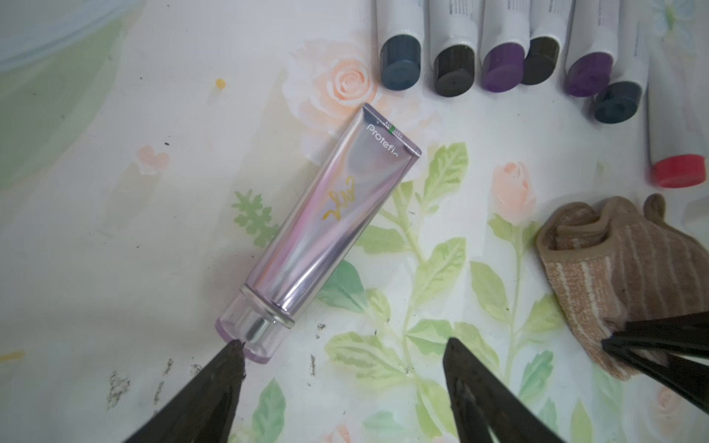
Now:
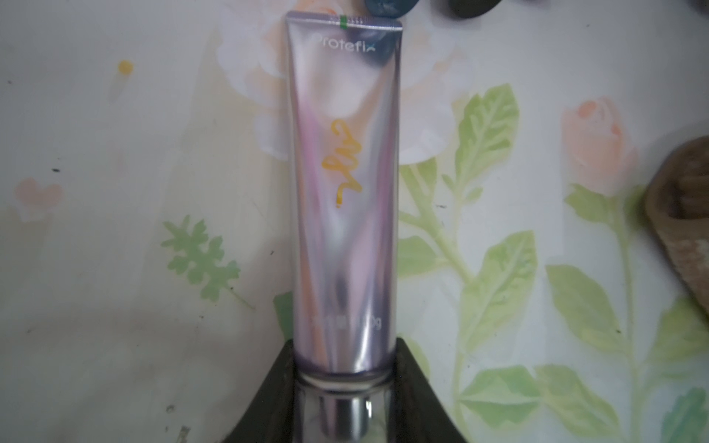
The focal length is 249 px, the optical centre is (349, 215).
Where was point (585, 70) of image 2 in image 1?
[512, 143]
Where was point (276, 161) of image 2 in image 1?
[312, 165]
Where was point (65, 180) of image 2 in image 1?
[171, 151]
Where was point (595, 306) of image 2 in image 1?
[496, 291]
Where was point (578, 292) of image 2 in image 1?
[487, 280]
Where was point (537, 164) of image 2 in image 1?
[474, 197]
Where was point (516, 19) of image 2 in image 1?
[475, 102]
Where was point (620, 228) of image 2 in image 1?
[518, 246]
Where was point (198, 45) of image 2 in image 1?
[271, 78]
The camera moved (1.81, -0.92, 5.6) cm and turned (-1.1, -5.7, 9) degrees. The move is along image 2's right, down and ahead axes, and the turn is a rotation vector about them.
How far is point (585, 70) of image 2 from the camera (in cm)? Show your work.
Match in image 1: (512, 143)
Lens distortion: small, but non-square pixels can throw off triangulation
Depth: about 12.5 cm
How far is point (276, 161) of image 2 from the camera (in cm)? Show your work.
Match in image 1: (312, 165)
Lens distortion: small
With the camera's turn undone = (312, 165) rotated by (1.1, 5.7, -9) degrees = (329, 165)
Disparity in x = 329 - 276 = 53 px
Pixels from centre = 329 - 349 = -20 px
Depth = (focal length * move right - pixels from centre * move ahead) / disparity = (249 * 1.81 - (-20) * 5.6) / 53 = (450.69 - (-112)) / 53 = 562.69 / 53 = 10.6 cm
